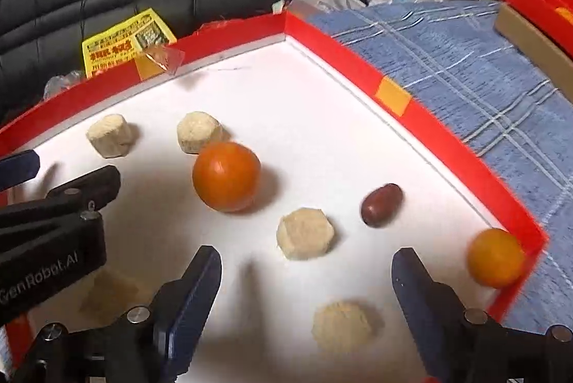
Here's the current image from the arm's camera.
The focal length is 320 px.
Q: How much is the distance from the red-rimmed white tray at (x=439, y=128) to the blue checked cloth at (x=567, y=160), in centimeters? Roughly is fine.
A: roughly 16 centimeters
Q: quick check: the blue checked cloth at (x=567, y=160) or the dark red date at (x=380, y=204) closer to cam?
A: the dark red date
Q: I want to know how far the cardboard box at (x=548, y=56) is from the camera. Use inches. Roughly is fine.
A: roughly 11 inches
